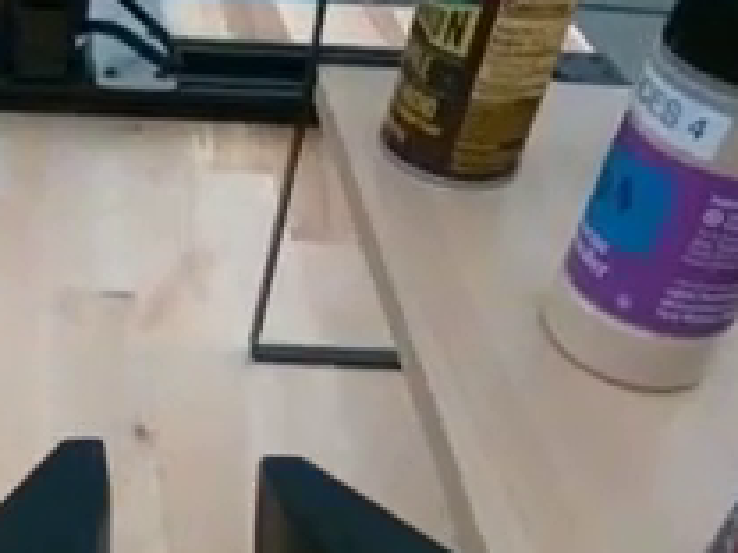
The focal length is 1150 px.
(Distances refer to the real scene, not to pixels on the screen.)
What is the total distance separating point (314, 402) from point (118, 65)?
0.283 m

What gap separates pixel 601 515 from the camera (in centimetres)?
29.8

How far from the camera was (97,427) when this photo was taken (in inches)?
18.97

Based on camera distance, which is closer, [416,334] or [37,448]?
[416,334]

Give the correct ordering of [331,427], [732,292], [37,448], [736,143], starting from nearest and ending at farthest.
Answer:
[736,143] < [732,292] < [37,448] < [331,427]

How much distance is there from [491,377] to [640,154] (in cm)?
7.0

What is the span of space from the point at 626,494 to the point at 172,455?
226 millimetres

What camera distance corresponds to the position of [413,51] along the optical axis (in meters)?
0.397

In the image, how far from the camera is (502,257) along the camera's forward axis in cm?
38.1

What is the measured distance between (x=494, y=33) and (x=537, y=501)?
15.4 cm

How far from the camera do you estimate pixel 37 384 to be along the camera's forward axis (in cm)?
49.3

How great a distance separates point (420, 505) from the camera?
49.3 centimetres

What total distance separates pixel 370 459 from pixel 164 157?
24.8cm

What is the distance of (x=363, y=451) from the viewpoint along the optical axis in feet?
1.672

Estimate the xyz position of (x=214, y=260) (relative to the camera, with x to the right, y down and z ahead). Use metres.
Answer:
(-0.081, -0.008, 0.597)

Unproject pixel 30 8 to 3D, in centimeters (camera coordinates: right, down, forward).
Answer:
(-19.4, -15.6, 64.3)

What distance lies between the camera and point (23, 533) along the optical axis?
0.264 feet

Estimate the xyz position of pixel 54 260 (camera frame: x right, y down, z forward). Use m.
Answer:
(-0.158, -0.008, 0.568)

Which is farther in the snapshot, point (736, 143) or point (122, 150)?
point (122, 150)

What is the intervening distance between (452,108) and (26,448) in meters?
0.220

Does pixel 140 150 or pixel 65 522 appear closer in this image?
pixel 65 522

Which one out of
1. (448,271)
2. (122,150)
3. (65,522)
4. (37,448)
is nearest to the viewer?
(65,522)

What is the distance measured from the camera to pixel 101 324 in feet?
1.757
